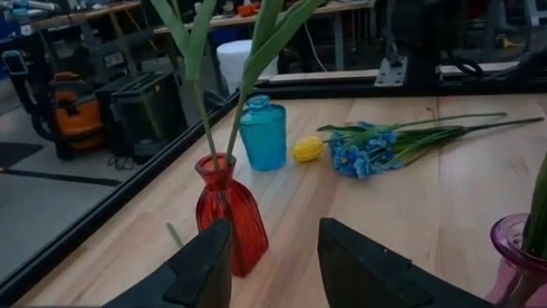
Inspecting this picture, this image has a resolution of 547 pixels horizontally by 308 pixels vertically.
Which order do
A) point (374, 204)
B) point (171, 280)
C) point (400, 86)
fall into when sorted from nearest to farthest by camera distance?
point (171, 280) < point (374, 204) < point (400, 86)

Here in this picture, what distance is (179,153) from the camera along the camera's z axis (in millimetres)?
604

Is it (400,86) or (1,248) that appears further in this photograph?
(1,248)

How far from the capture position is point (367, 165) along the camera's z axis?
1.503ft

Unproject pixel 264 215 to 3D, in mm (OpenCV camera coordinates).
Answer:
(-12, 73, 424)

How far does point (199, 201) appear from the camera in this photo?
0.33m

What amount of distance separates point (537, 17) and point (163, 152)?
108.85 inches

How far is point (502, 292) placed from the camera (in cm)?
15.6

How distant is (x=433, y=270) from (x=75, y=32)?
390.4 cm

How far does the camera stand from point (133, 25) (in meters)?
3.57

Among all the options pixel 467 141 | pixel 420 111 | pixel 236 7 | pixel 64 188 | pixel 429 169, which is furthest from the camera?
pixel 236 7

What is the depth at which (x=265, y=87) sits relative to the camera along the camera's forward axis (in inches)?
32.62

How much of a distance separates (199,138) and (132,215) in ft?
0.75

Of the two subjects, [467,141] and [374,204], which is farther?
[467,141]

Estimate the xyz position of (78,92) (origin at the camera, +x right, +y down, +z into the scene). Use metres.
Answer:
(-1.487, -0.473, 2.665)

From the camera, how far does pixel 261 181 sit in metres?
0.49

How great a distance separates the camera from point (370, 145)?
48.1 centimetres

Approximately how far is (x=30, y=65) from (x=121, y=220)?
11.958 feet

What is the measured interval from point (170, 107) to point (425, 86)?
2156mm

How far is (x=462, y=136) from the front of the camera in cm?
52.6

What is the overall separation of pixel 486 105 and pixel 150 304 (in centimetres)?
66.5

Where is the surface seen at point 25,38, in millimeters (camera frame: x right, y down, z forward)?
(-2288, -1067, 3192)

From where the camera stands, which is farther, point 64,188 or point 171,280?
point 64,188
